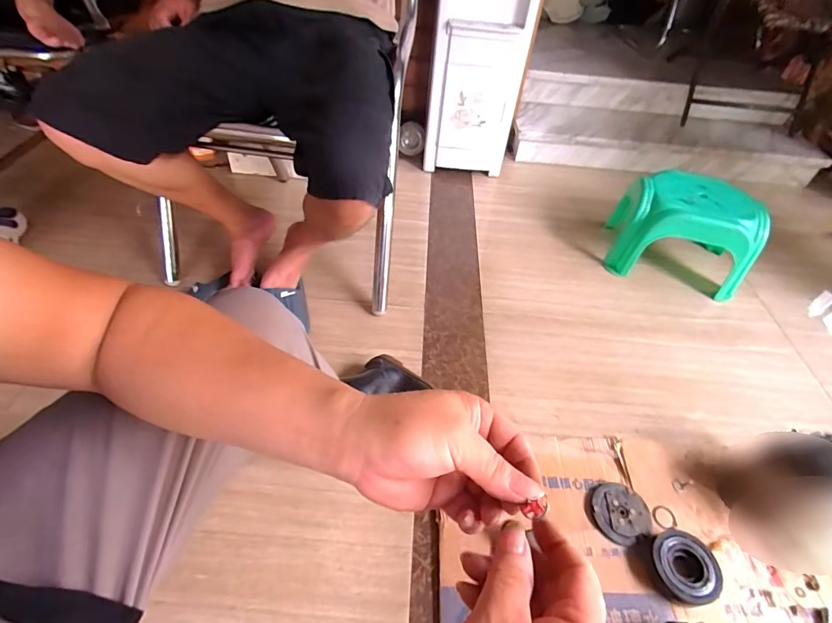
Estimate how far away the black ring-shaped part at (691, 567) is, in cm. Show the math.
Edge pixels: (687, 532), (687, 604)
Real span ≈ 11.7 cm
Span in pixels = 604 - 532 = 72 px
Focal length ≈ 430 px
Distance = focal length · real span / span in pixels = 430 · 11.7 / 72 = 69.9 cm
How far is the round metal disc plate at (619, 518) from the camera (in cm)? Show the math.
Edge pixels: (588, 514), (650, 514)
Real span ≈ 11.0 cm
Span in pixels = 650 - 588 = 62 px
Distance = focal length · real span / span in pixels = 430 · 11.0 / 62 = 76.3 cm
